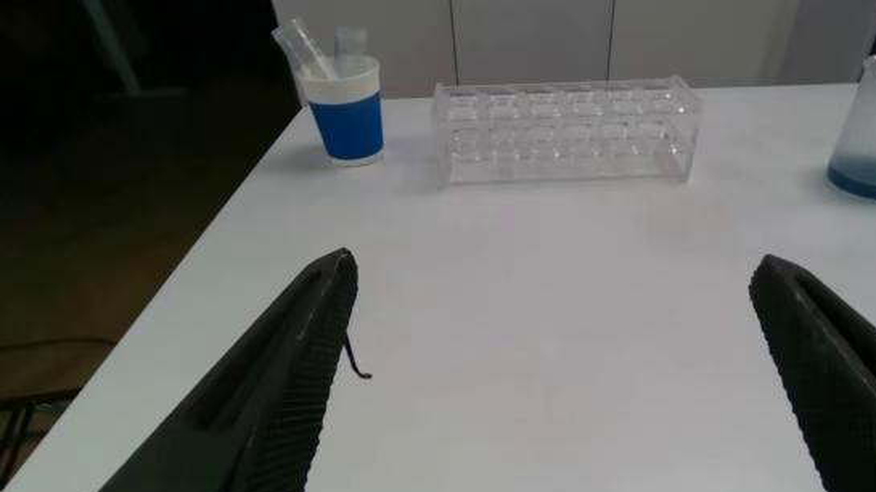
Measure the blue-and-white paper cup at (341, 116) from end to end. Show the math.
Physical span: about 10.5 cm
Edges: (338, 59), (345, 165)
Apparent span = sqrt((345 - 338)^2 + (165 - 59)^2) = 106 px
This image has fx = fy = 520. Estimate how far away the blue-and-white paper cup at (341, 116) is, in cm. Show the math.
Distance = focal length * physical span / apparent span = 520 * 10.5 / 106 = 51.5 cm
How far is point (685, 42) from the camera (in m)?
1.196
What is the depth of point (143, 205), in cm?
204.1
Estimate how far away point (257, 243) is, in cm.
43.2
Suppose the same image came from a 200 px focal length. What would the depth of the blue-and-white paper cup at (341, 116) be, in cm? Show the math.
Distance = focal length * physical span / apparent span = 200 * 10.5 / 106 = 19.8 cm
